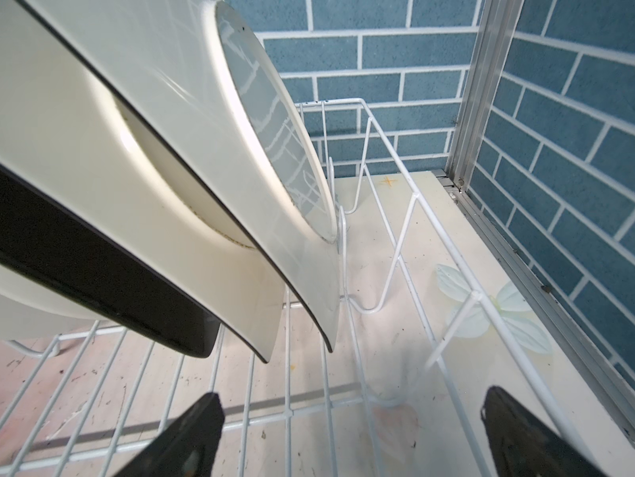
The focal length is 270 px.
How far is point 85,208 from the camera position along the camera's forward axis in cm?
11.2

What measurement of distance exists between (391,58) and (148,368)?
0.44 meters

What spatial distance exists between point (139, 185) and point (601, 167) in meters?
0.37

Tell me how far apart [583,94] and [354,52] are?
0.877 ft

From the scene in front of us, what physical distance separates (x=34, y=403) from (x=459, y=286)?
363 mm

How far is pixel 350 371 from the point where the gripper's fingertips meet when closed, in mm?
124

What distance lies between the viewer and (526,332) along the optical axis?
0.707 ft

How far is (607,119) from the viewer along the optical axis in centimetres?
22.2

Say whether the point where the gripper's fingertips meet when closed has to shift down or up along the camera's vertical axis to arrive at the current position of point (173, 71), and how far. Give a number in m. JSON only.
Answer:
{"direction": "up", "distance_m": 0.105}

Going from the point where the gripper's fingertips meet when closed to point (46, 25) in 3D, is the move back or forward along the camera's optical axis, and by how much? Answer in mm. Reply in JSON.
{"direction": "back", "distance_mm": 22}

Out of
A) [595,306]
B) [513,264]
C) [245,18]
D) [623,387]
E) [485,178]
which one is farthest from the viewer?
[485,178]

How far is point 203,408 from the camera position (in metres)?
0.09

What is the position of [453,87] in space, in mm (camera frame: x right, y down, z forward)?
(212, -217, 400)

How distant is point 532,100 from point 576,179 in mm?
112

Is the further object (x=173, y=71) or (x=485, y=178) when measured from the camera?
(x=485, y=178)

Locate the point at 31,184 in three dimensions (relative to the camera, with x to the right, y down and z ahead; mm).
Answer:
(-95, -17, 102)

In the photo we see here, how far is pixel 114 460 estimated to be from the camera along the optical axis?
0.18 m

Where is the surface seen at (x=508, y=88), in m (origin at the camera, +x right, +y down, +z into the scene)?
(0.263, -0.192, 0.347)

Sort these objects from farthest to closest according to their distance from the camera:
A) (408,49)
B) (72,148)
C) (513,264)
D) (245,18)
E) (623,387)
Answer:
(408,49) → (245,18) → (513,264) → (623,387) → (72,148)

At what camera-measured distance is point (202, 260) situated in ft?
0.50

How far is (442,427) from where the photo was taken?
17.2cm

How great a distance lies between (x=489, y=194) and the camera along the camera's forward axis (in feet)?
1.32

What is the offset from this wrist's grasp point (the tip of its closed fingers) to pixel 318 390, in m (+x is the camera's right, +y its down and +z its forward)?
(-0.009, 0.053, 0.107)

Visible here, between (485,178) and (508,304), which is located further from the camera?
(485,178)

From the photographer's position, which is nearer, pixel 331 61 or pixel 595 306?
pixel 595 306

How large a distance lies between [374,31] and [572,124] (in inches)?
10.15

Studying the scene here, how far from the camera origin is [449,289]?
10.12 inches
